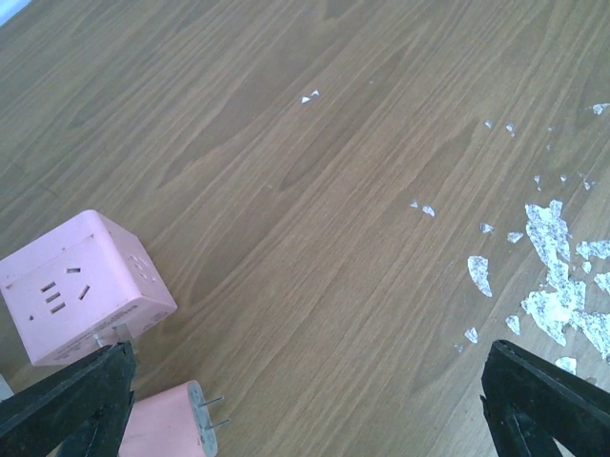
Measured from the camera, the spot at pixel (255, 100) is 0.29 meters away.
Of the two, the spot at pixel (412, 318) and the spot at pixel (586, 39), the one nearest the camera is the spot at pixel (412, 318).
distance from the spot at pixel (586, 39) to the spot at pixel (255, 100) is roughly 0.26 meters
